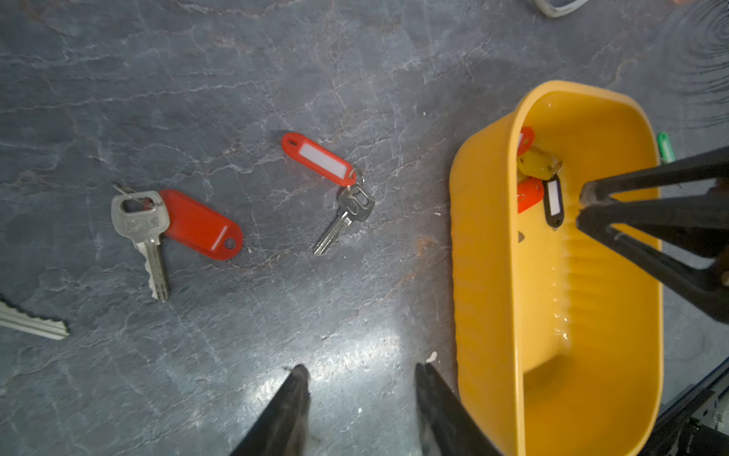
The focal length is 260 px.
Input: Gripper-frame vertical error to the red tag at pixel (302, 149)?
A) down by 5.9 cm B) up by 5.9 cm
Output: B
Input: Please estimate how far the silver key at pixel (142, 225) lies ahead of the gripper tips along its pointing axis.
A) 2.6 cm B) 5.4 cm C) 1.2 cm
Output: B
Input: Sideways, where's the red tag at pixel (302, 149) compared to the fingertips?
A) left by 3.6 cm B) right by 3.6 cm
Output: A
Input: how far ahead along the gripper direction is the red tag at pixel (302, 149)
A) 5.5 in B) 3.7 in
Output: B
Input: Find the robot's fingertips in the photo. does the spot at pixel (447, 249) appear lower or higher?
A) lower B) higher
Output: B
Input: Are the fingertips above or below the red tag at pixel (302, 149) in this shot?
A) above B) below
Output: B
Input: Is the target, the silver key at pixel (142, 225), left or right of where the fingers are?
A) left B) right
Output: A
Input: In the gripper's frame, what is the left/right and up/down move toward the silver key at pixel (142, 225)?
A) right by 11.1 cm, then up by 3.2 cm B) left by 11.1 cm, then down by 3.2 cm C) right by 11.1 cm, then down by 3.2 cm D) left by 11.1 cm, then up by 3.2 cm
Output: D
